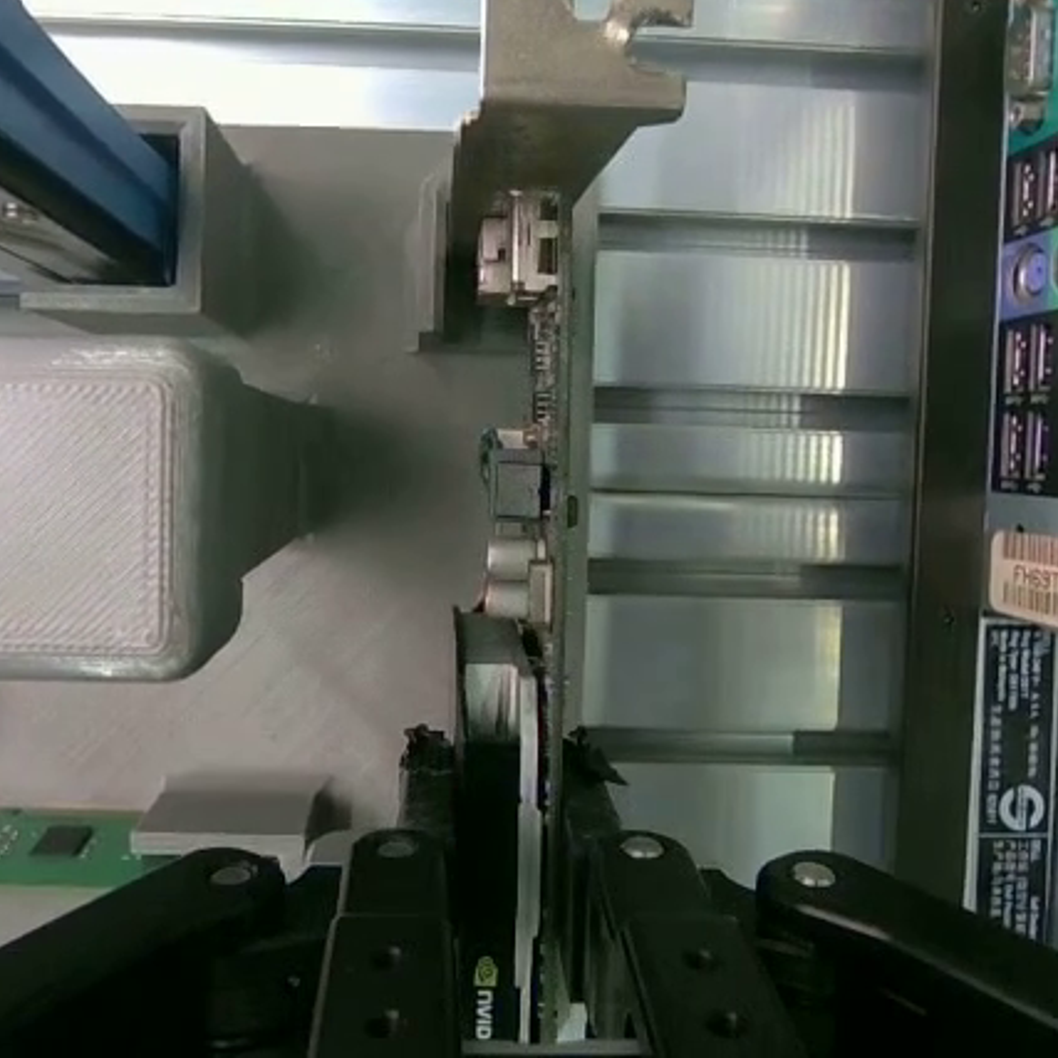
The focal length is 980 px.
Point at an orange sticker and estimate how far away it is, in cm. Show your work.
Pixel: (1054, 581)
Endpoints: (1047, 626), (1057, 537)
Span in the image = √((1057 - 1047)² + (626 - 537)²) = 90 px
Physical span ≈ 1.7 cm
Distance from the camera = focal length · physical span / span in the image = 980 · 1.7 / 90 = 18.5 cm
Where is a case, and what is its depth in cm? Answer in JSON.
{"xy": [957, 239], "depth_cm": 20.8}
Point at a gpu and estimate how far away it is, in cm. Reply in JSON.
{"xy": [519, 687], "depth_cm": 13.2}
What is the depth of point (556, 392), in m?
0.133
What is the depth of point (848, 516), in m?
0.227
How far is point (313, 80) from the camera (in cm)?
22.2
